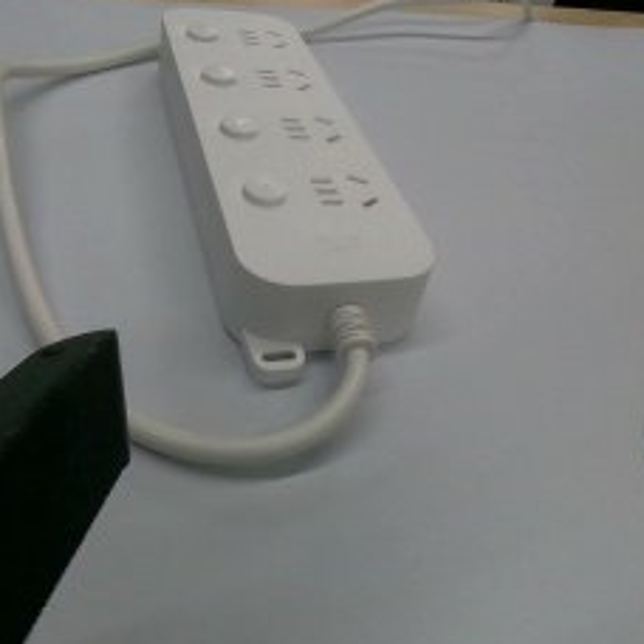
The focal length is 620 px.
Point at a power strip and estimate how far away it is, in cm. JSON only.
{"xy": [314, 241], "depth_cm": 19.5}
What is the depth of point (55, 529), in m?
0.078
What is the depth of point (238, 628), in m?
0.140
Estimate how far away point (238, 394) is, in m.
0.186
